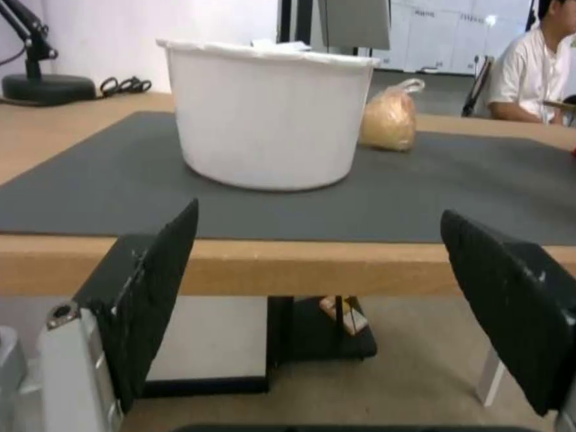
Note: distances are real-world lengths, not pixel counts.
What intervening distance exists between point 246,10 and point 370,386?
3.316 feet

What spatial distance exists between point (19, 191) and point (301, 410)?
38.45 inches

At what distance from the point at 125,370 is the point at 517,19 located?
11.844ft

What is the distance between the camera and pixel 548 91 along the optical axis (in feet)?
6.014

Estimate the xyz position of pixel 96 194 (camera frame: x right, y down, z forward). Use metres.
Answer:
(-0.164, -0.014, 0.270)

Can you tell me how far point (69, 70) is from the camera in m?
0.756

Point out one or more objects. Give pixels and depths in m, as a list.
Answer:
- white round bowl (269, 119): 0.263 m

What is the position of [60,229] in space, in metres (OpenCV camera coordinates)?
(-0.161, 0.007, 0.222)

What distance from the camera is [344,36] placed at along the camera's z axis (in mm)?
1894

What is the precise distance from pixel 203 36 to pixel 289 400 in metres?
0.891

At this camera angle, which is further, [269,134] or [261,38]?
[261,38]

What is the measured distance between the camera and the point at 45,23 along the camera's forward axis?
71.8 centimetres

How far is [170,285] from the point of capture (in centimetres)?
10.7

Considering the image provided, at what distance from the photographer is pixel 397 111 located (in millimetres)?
449

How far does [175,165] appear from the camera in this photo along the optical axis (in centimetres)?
34.0

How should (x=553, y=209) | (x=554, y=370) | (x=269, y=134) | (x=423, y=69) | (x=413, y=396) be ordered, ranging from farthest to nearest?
(x=423, y=69), (x=413, y=396), (x=553, y=209), (x=269, y=134), (x=554, y=370)

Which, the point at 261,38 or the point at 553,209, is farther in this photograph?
the point at 261,38

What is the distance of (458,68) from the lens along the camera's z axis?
109.54 inches
